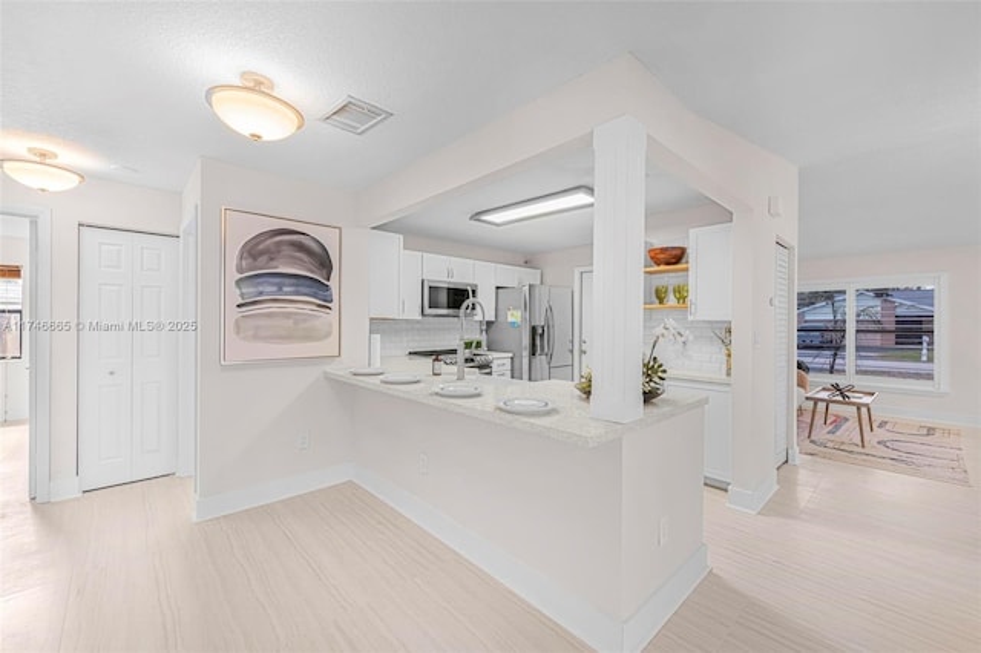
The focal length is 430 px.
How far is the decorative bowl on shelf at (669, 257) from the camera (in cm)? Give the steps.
Edge pixels: (647, 254), (686, 253)
Physical size: about 37.0 cm
Size in pixels = sqrt((686 - 647)^2 + (254 - 253)^2) = 39 px
Distance = focal length * physical size / size in pixels = 430 * 37.0 / 39 = 407.9 cm
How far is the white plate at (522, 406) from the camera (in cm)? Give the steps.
Edge pixels: (498, 405), (553, 408)
Physical size: about 25.1 cm
Size in pixels = sqrt((553 - 498)^2 + (408 - 405)^2) = 55 px
Distance = focal length * physical size / size in pixels = 430 * 25.1 / 55 = 196.2 cm
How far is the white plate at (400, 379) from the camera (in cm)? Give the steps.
Edge pixels: (380, 379), (421, 380)
Physical size: about 26.7 cm
Size in pixels = sqrt((421 - 380)^2 + (380 - 379)^2) = 41 px
Distance = focal length * physical size / size in pixels = 430 * 26.7 / 41 = 280.0 cm
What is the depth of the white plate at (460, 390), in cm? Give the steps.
Edge pixels: (434, 391), (482, 390)
Physical size: about 26.3 cm
Size in pixels = sqrt((482 - 434)^2 + (391 - 390)^2) = 48 px
Distance = focal length * physical size / size in pixels = 430 * 26.3 / 48 = 235.6 cm
